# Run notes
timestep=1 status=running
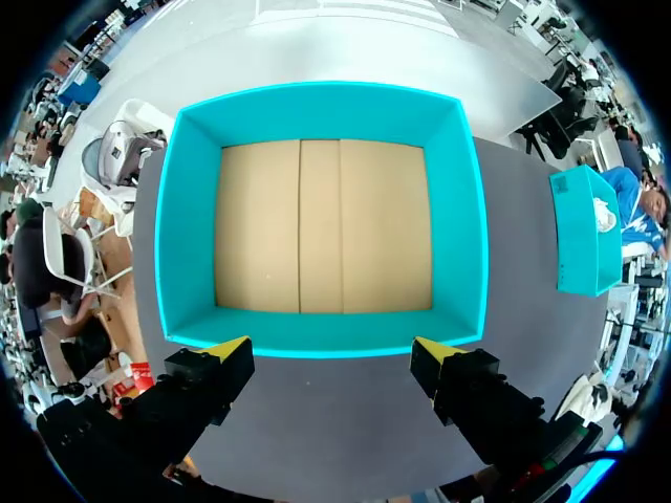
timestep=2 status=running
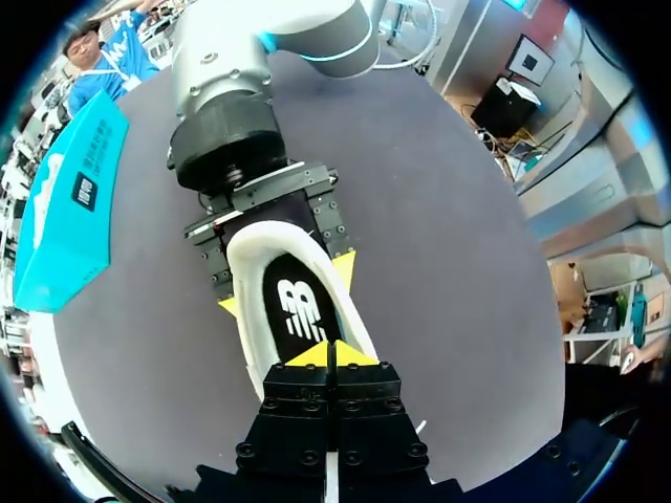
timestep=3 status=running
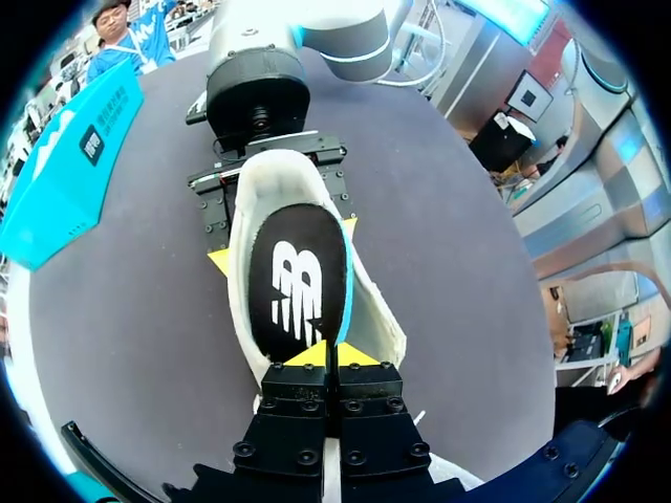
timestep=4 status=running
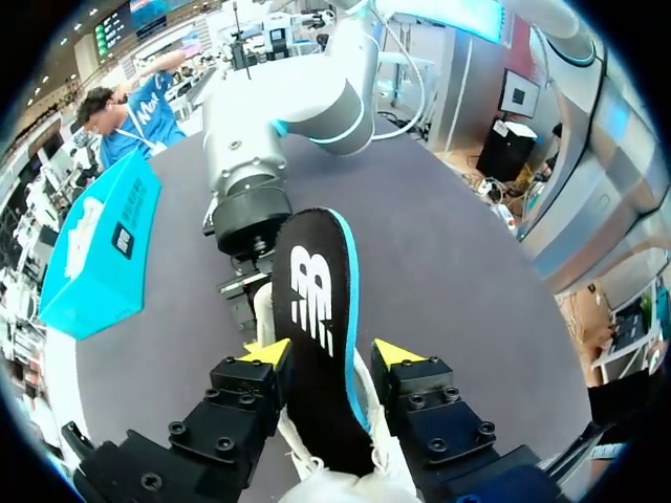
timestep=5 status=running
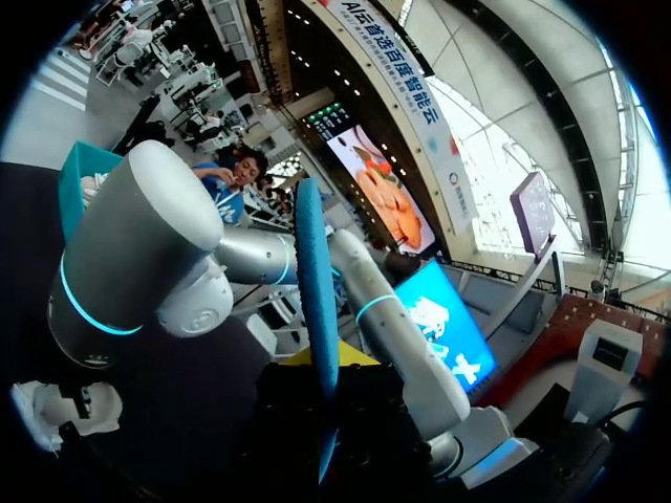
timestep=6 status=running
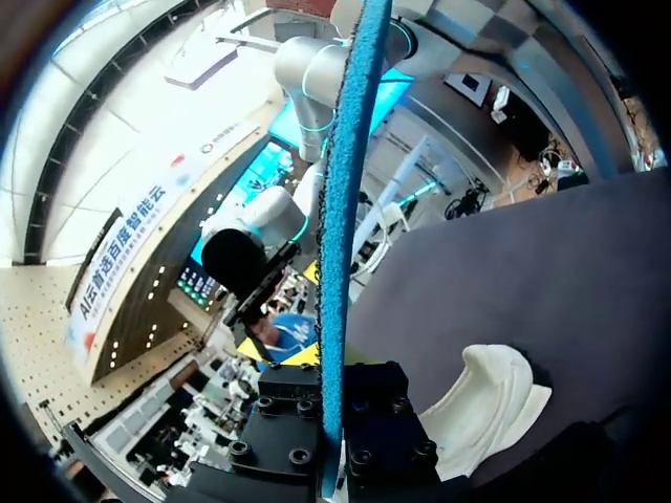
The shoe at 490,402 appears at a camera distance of 12.9 centimeters.
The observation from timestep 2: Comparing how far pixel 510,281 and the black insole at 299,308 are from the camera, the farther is pixel 510,281.
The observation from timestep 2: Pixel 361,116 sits 27.9 centimeters from the camera.
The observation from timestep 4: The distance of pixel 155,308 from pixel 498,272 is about 53.8 centimeters.
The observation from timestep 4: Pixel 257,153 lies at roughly 20.0 centimeters from the camera.
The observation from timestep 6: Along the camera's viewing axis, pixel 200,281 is 631.8 centimeters out.
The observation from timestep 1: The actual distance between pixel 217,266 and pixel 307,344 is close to 21.3 centimeters.
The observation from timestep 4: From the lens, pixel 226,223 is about 14.4 centimeters away.
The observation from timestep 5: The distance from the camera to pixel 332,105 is 591.4 centimeters.
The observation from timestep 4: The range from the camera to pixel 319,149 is 44.5 centimeters.
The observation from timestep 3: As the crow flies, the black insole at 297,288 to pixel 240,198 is 5.8 centimeters.
